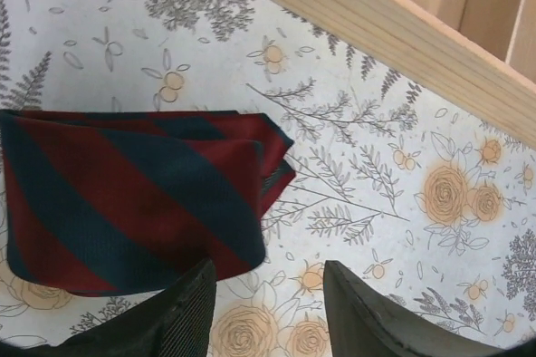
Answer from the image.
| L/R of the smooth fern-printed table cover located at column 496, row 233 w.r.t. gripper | Right. |
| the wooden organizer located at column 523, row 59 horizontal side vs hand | Right. |
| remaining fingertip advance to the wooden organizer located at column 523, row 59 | 0.207 m. |
